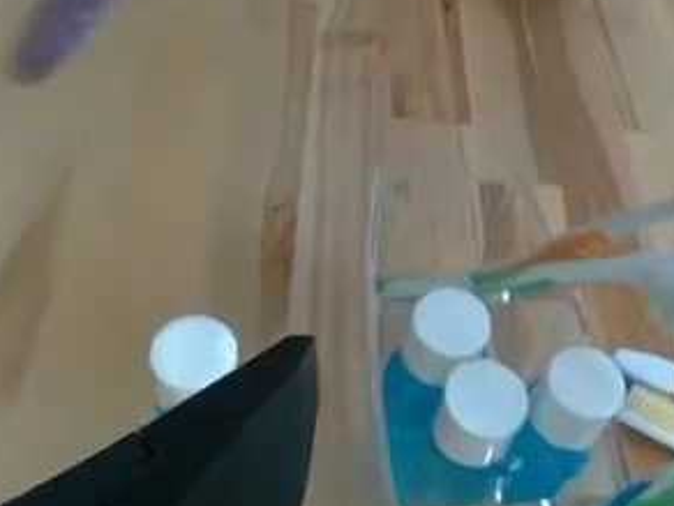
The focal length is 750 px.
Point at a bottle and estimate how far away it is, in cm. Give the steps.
Position in the image: (582, 384)
Edge pixels: (515, 502), (603, 353)
Apparent size = sqrt((603 - 515)^2 + (502 - 353)^2) = 173 px
Physical size ≈ 5.0 cm
Distance = focal length * physical size / apparent size = 750 * 5.0 / 173 = 21.7 cm
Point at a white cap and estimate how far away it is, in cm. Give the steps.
Position in the image: (485, 400)
Edge pixels: (466, 466), (497, 361)
Apparent size = sqrt((497 - 466)^2 + (466 - 361)^2) = 109 px
Physical size ≈ 2.9 cm
Distance = focal length * physical size / apparent size = 750 * 2.9 / 109 = 20.0 cm
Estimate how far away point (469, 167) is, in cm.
38.5
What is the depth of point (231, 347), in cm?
19.9
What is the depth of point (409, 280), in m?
0.33
